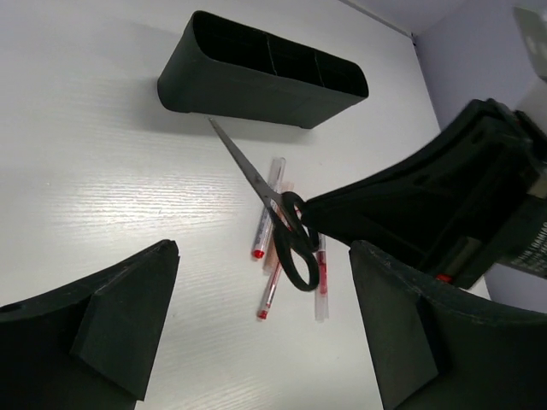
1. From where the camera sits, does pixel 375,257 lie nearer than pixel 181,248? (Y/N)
Y
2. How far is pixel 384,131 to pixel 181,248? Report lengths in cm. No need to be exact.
45
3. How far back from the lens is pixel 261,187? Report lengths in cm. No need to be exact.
17
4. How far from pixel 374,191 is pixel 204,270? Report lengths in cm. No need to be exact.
20
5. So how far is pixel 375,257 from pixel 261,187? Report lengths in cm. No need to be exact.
7
